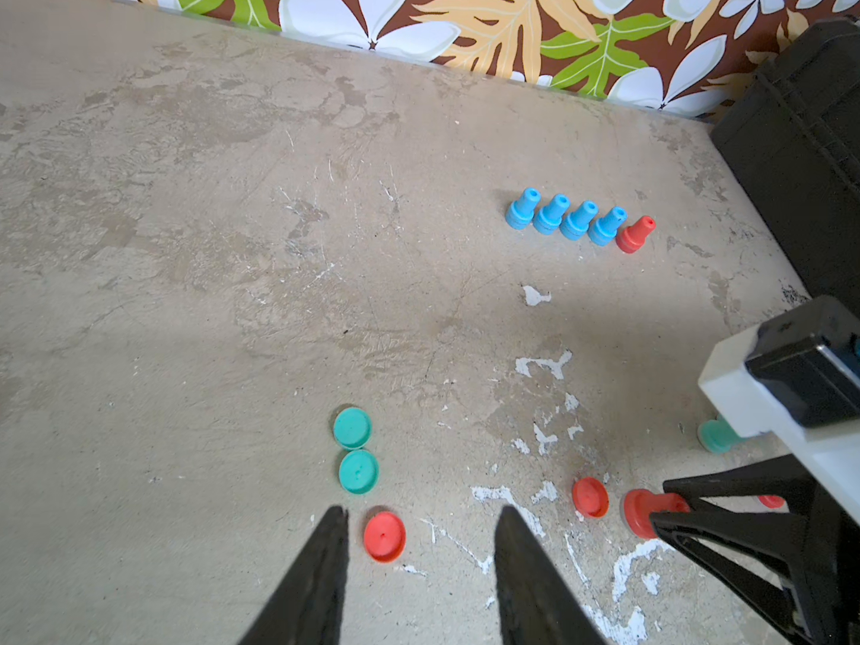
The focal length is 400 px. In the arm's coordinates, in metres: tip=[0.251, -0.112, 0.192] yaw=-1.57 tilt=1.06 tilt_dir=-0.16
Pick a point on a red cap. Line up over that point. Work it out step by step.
Red cap: at (384, 536)
Spot straight below the gripper: (340, 558)
Gap right in the image ≈ 0.026 m
Gap up in the image ≈ 0.011 m
Image right, in the arm's axes = (cos(yaw), sin(yaw)) = (cos(-1.57), sin(-1.57)) = (0.001, -1.000)
Image up, in the arm's axes = (-sin(yaw), cos(yaw)) = (1.000, 0.001)
Move = gap right × image right + gap up × image up = 0.026 × (0.001, -1.000) + 0.011 × (1.000, 0.001) = (0.011, -0.026) m
Target = tip + move = (0.251, -0.112) + (0.011, -0.026) = (0.262, -0.138) m
Length of the move = √(0.011² + (-0.026)²) = 0.028 m
Lined up before moving (within 0.02 m)? 0.028 ≥ 0.02, so no
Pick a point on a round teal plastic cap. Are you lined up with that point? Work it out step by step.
Round teal plastic cap: at (360, 465)
Spot straight below the gripper: (340, 558)
Gap right in the image ≈ 0.007 m
Gap up in the image ≈ 0.050 m
Image right, in the arm's axes = (cos(yaw), sin(yaw)) = (cos(-1.57), sin(-1.57)) = (0.001, -1.000)
Image up, in the arm's axes = (-sin(yaw), cos(yaw)) = (1.000, 0.001)
Move = gap right × image right + gap up × image up = 0.007 × (0.001, -1.000) + 0.050 × (1.000, 0.001) = (0.050, -0.007) m
Target = tip + move = (0.251, -0.112) + (0.050, -0.007) = (0.301, -0.119) m
Length of the move = √(0.050² + (-0.007)²) = 0.050 m
Lined up (within 0.02 m)? 0.050 ≥ 0.02, so no
